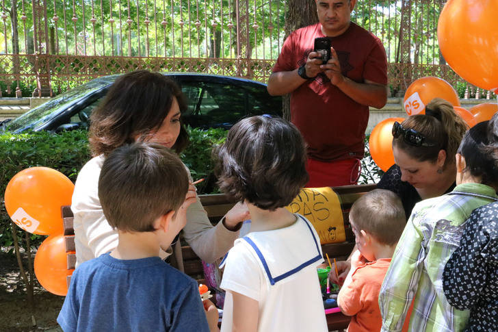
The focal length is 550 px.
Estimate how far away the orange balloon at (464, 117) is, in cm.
372.3
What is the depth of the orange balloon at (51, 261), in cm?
288.5
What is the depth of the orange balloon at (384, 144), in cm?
395.9
